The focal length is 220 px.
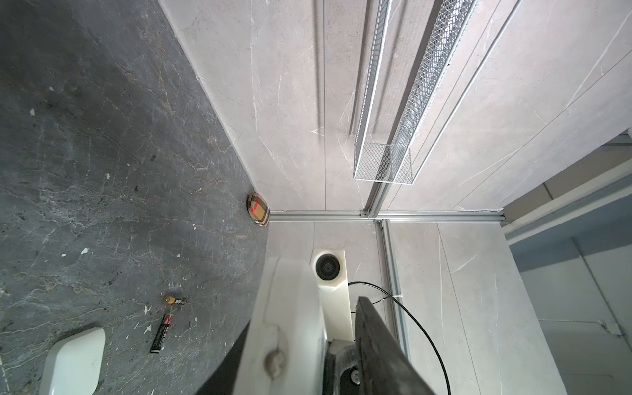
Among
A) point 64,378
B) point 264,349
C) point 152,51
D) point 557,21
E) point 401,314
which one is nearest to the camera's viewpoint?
point 264,349

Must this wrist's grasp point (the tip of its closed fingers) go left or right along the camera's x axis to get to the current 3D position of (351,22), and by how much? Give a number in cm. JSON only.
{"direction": "right", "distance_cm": 5.7}

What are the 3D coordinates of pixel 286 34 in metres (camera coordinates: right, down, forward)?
(-0.048, -0.232, 0.360)

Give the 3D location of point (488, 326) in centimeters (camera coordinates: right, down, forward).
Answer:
(57.7, 43.4, 73.7)

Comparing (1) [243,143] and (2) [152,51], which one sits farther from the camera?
(1) [243,143]

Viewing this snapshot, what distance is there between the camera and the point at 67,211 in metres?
0.19

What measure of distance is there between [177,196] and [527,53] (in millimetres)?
612

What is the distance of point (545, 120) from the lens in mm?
497

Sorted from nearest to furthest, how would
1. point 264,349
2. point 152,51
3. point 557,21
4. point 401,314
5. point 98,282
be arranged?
point 264,349 → point 98,282 → point 152,51 → point 557,21 → point 401,314

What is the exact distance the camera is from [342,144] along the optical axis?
57.6 centimetres

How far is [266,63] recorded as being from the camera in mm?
400

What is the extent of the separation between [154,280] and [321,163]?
46.1cm

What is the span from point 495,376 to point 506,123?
70.7 cm

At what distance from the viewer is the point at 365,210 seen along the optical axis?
90.9 cm

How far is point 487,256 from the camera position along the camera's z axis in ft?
2.77

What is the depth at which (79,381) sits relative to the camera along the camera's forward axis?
189 millimetres

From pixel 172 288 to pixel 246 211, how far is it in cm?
31.3

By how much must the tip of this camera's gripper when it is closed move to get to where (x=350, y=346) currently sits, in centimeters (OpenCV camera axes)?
(2.2, 3.8, 3.8)

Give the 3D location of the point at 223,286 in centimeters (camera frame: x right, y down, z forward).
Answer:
(-20.2, 20.4, 48.5)

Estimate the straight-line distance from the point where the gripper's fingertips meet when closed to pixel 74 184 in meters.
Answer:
0.24

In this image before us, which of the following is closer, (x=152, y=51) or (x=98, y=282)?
(x=98, y=282)

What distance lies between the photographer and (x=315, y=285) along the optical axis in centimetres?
6.7

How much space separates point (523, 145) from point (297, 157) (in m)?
0.59

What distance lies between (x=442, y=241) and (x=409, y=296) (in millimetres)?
254

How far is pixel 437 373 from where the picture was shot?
0.69 meters

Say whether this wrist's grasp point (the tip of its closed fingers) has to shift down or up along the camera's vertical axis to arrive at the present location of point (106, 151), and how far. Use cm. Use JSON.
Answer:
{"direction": "up", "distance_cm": 8.5}

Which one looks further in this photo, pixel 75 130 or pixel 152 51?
pixel 152 51
